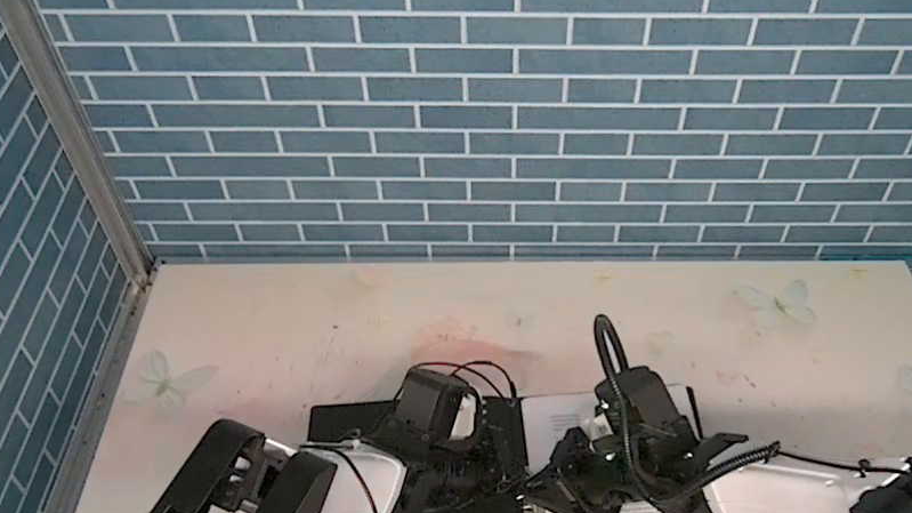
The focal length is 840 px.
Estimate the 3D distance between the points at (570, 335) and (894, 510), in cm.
66.8
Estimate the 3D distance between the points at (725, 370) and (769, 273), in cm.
21.6
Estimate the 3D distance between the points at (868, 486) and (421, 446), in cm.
41.8
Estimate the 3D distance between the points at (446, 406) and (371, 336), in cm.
35.0
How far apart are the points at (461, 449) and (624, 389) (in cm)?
21.4
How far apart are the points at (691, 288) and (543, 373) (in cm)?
27.9
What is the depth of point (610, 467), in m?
0.828
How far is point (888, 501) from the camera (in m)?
0.527
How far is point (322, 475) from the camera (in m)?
0.564
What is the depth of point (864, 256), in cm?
128.0
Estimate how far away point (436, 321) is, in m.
1.174
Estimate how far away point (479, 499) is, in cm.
92.1
